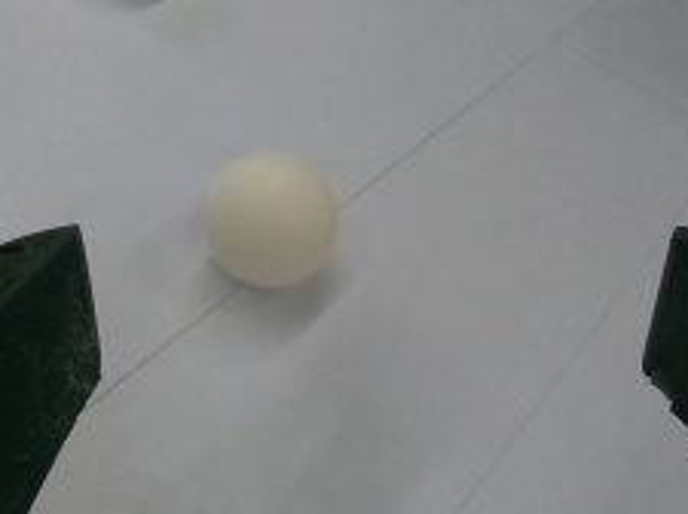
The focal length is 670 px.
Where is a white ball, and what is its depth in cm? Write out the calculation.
Position in the image: (273, 206)
Endpoints: (272, 151), (272, 286)
Size in pixels = 286 - 151 = 135 px
Real size ≈ 3.8 cm
Depth = focal length * real size / size in pixels = 670 * 3.8 / 135 = 18.9 cm
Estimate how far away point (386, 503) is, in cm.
17.4
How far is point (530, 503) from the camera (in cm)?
17.9
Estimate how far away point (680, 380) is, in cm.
9.2
